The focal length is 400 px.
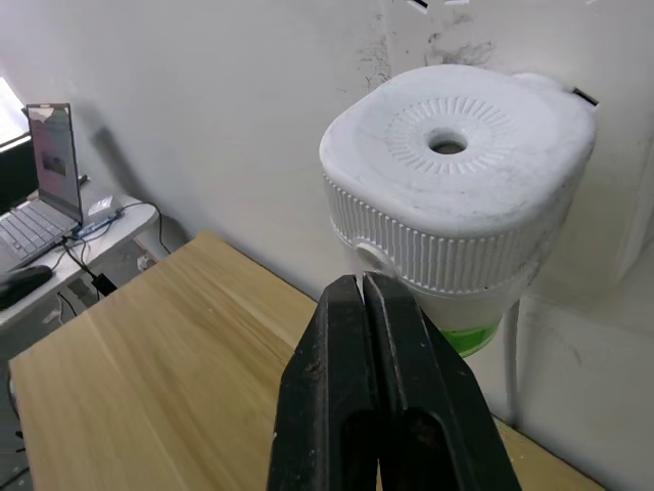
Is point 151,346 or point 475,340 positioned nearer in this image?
point 475,340

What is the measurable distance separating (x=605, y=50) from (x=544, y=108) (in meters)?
0.027

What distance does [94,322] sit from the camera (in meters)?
0.499

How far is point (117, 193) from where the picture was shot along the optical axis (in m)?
0.881

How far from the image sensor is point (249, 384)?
367 millimetres

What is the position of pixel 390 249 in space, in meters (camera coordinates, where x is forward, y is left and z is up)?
(0.083, -0.013, -0.001)

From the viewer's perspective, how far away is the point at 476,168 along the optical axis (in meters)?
0.080

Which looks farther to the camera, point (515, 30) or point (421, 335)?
point (515, 30)

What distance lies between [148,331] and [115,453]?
14.1cm

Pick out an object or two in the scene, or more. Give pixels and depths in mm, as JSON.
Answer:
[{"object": "laptop", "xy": [41, 205], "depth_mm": 908}]

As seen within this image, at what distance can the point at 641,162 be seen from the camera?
4.06 inches

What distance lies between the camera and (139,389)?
1.299ft

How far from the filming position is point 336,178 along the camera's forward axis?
0.282 ft

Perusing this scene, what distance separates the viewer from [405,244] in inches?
3.10

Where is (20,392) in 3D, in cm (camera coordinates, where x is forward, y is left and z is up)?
(43.7, 34.3, -16.5)

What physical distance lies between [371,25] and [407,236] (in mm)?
136

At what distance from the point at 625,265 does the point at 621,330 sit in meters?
0.050

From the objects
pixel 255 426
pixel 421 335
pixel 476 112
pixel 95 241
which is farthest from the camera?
pixel 95 241
